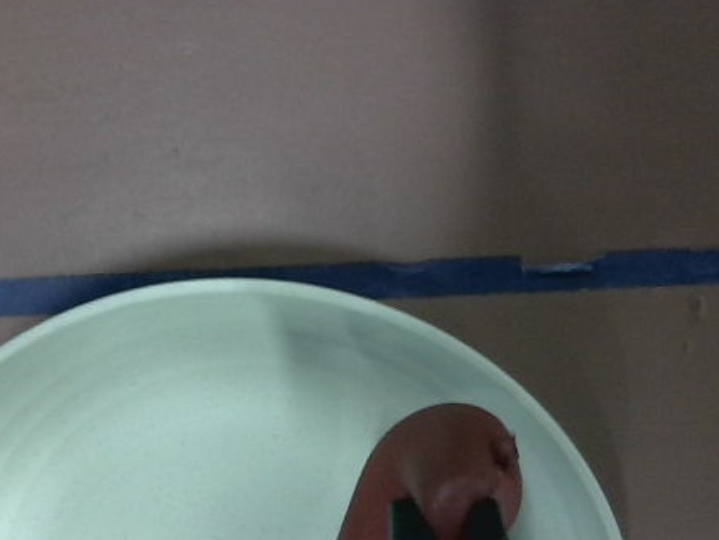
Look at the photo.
measured distance the dark reddish-brown bun at (433,477) to the pale green plate at (97,439) (centimeters) = 9.9
measured distance the spot at (84,399) to the spot at (212,380) (centimeters) = 3.2
measured distance the spot at (85,210) to the spot at (292,247) (centimeters) = 5.3
measured distance the spot at (298,329) to the spot at (202,402) (centimeters) = 3.5
